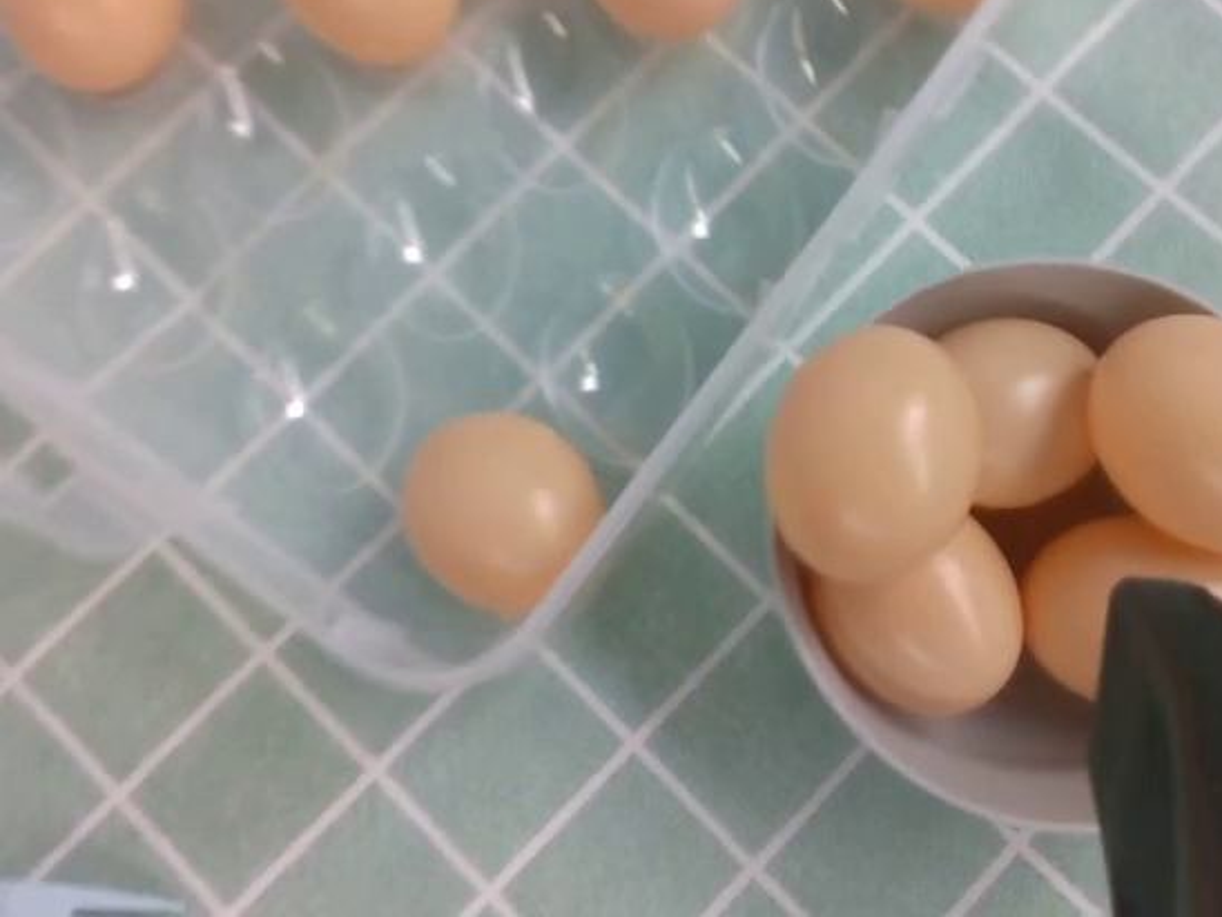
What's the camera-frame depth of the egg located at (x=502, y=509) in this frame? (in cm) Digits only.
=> 28
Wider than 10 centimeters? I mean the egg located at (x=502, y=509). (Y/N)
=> N.
